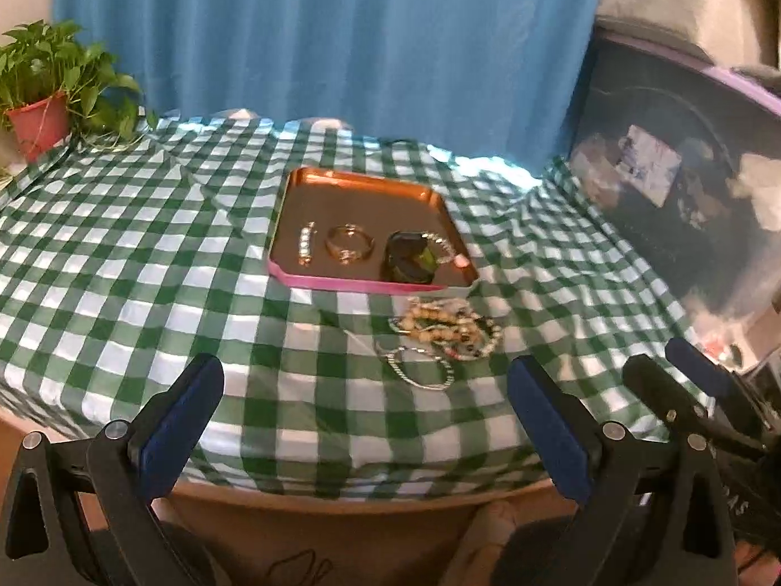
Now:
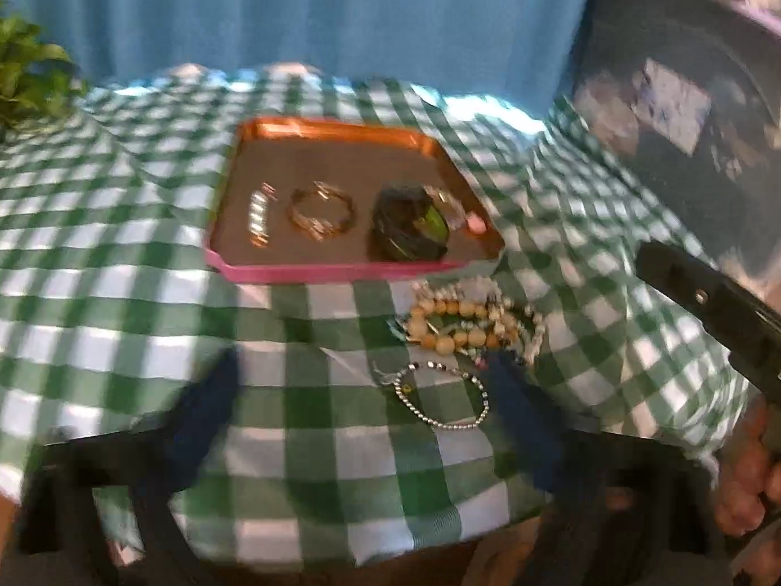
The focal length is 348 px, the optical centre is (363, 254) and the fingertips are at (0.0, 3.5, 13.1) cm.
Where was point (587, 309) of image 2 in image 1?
[540, 327]
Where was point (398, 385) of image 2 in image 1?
[391, 358]
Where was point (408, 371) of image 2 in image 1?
[399, 350]
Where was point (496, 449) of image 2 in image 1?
[453, 406]
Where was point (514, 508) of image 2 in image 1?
[465, 448]
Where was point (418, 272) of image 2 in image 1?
[413, 290]
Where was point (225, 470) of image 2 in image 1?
[276, 397]
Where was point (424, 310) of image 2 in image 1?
[413, 314]
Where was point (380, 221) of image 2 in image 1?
[390, 254]
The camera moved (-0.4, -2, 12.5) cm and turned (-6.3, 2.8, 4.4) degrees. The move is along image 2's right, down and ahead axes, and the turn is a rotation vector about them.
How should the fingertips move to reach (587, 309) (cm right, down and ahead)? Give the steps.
Match in image 1: (540, 327)
Lens distortion: too large to triangulate
Estimated depth ≈ 26.5 cm
Right of the camera ≈ 20.3 cm
Down from the camera ≈ 5.0 cm
From the fingertips = (right, down, depth) - fingertips = (20.3, 5.0, 26.5) - (0.0, 3.5, 13.1) = (20.3, 1.5, 13.4) cm
Between the fingers? no
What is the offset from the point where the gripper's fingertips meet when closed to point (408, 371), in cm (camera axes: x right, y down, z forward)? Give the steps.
Match in image 1: (399, 350)
Lens distortion: small
Without the rotation = (399, 350) rotated by (6.3, -2.8, -4.4) degrees = (387, 307)
Disparity in y = 307 - 371 = -64 px
Pixels from centre = 307 - 254 = 53 px
Depth = (focal length * move down - pixels from centre * move ahead) / disparity = (348 * (-2) - 53 * 12.5) / (-64) = (-696 - 662.5) / (-64) = -1358.5 / (-64) = 21.2 cm
Right of the camera ≈ 2.9 cm
Down from the camera ≈ 7.5 cm
From the fingertips = (right, down, depth) - fingertips = (2.9, 7.5, 21.2) - (0.0, 3.5, 13.1) = (2.9, 4.0, 8.1) cm
Between the fingers? no
